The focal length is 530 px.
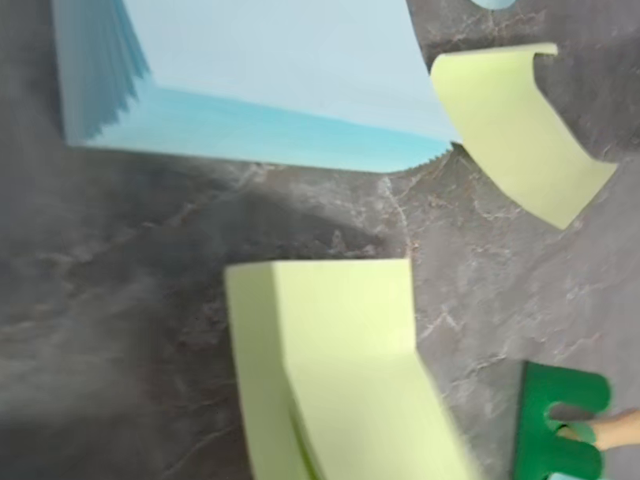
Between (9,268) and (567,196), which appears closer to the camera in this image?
(9,268)

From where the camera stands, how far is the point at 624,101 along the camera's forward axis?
1.000 feet

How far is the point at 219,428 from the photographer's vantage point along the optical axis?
0.403 ft

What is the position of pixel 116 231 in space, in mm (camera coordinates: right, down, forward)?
(-38, -1, 109)

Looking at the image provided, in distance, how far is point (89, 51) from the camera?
3.73 inches

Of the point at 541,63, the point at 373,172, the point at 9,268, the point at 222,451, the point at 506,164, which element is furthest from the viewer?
the point at 541,63

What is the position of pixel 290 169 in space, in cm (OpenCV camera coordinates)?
(-0.6, -1.5, 13.7)

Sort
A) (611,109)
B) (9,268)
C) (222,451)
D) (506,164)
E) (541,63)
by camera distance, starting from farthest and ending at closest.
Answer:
(611,109), (541,63), (506,164), (222,451), (9,268)

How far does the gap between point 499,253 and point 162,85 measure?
0.519ft

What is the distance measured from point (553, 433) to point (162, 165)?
18.9 centimetres

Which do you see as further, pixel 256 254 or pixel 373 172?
pixel 373 172

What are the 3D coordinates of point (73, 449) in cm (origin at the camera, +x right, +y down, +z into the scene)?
(-4.5, 3.7, 10.2)

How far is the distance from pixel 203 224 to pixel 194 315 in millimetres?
18

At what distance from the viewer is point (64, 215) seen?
0.10 m

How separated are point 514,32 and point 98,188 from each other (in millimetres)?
170

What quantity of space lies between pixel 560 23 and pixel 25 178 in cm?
22.5

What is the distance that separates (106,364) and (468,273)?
130 mm

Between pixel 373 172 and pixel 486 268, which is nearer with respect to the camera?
pixel 373 172

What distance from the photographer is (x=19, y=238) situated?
3.87 inches

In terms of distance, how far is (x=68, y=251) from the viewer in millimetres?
103

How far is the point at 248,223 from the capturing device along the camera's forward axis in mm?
129

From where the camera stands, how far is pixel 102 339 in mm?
107

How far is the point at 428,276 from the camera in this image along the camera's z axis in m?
0.18
